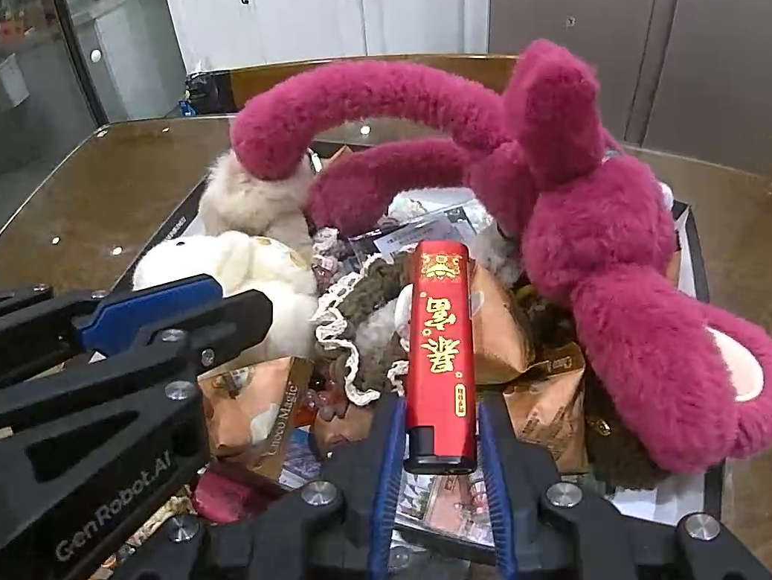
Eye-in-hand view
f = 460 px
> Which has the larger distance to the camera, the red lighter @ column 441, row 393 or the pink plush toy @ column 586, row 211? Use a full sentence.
Given the red lighter @ column 441, row 393 and the pink plush toy @ column 586, row 211, the farther one from the lens is the pink plush toy.
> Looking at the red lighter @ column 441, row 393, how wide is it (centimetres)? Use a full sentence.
The width of the red lighter @ column 441, row 393 is 1.8cm.
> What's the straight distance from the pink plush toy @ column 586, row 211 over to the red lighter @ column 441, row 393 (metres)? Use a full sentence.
The estimated distance from the red lighter @ column 441, row 393 to the pink plush toy @ column 586, row 211 is 0.076m.
